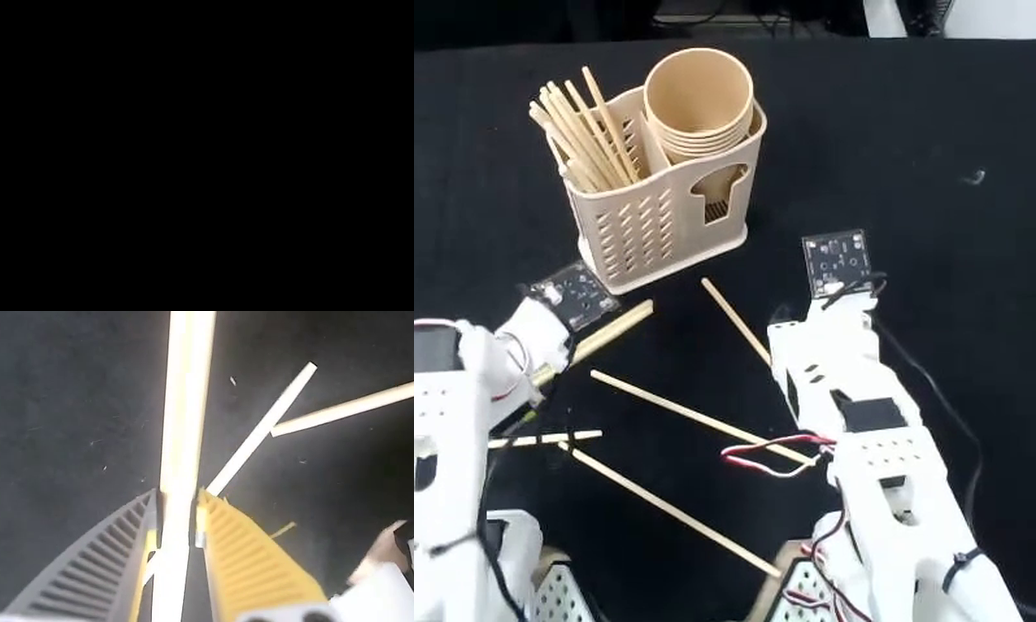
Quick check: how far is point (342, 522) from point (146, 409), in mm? 117 mm
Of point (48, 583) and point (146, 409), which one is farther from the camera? Looks like point (146, 409).
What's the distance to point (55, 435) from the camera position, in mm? Estimated at 188 mm.
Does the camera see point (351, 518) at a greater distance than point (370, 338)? yes
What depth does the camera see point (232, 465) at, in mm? 188 mm, roughly.
